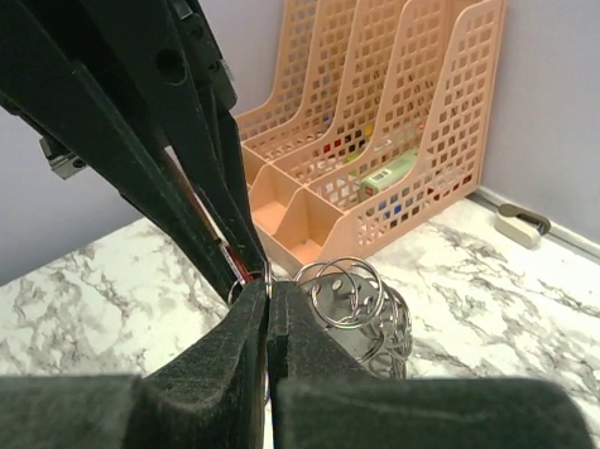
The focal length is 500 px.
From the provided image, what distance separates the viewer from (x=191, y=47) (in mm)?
169

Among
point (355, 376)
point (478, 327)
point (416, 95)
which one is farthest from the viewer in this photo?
point (416, 95)

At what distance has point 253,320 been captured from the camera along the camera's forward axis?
0.11 m

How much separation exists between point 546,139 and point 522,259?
6.10 inches

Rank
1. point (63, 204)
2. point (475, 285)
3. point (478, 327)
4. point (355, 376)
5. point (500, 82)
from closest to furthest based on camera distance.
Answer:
1. point (355, 376)
2. point (478, 327)
3. point (475, 285)
4. point (500, 82)
5. point (63, 204)

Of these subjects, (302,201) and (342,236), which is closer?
(342,236)

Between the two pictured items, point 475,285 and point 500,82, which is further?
point 500,82

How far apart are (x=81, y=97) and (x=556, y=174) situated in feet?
2.09

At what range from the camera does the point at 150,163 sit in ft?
0.48

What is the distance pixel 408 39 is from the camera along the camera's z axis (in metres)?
0.63

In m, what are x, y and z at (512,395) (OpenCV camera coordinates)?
(0.014, 0.012, 0.034)

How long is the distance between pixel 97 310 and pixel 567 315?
56.0 centimetres

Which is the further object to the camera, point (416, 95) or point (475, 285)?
point (416, 95)

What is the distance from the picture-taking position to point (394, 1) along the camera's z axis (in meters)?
0.69

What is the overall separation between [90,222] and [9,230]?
0.11 meters

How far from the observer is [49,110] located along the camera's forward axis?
133 mm

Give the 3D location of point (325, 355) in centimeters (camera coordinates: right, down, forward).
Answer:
(0.4, 2.3, 8.8)

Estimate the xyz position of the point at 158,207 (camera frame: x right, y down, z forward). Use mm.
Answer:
(-43, -5, 151)

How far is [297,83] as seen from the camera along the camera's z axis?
85.0 cm

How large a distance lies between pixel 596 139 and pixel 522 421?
2.121 ft

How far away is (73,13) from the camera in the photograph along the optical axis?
13.0 centimetres

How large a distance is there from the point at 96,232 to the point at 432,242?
1.688ft

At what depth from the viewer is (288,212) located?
2.114 feet
